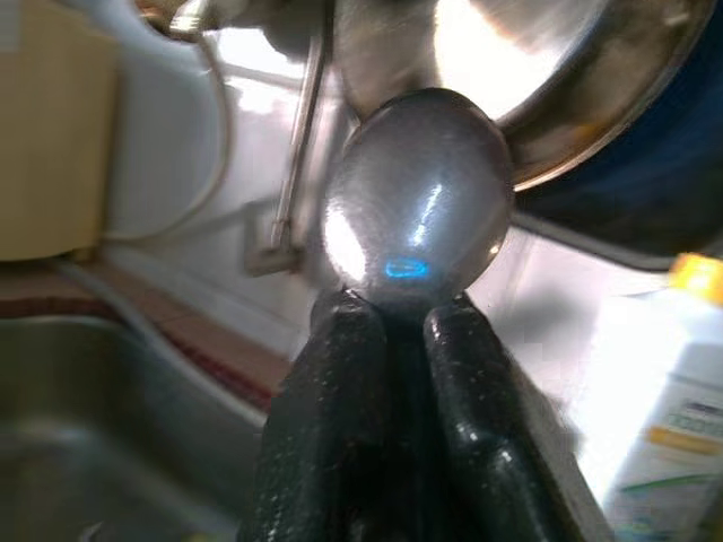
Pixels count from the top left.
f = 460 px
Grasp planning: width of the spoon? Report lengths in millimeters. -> 36 mm
